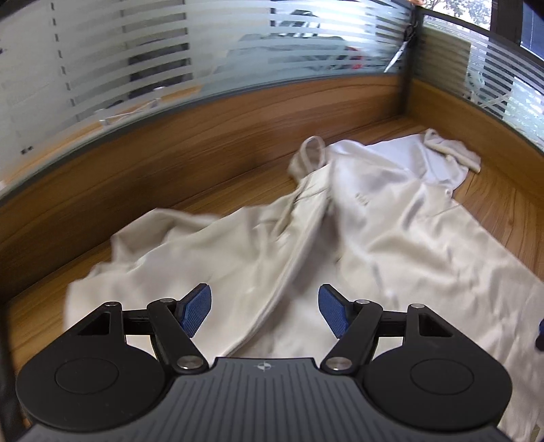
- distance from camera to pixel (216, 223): 0.29 meters
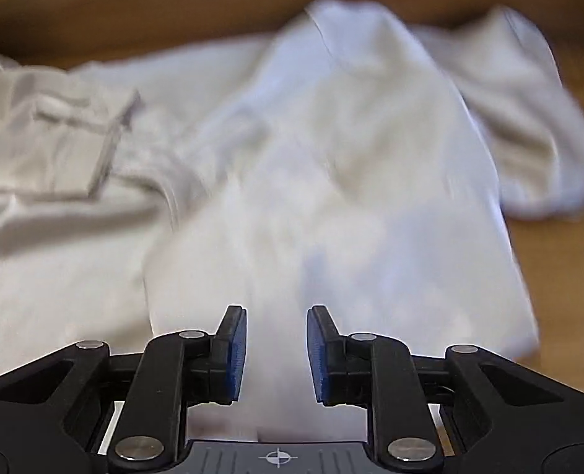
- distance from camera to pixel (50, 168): 0.30 meters
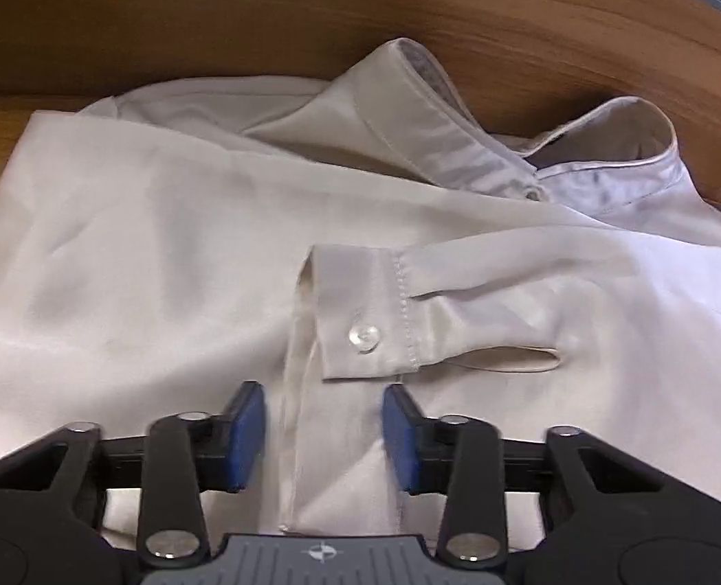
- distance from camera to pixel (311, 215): 0.21 meters
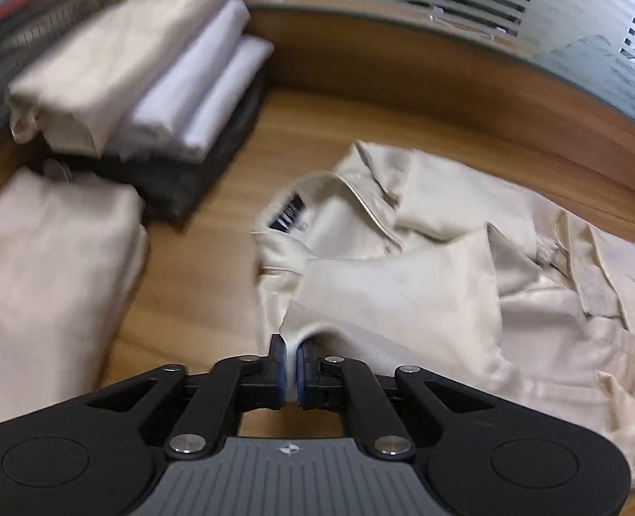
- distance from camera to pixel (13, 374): 0.19 meters
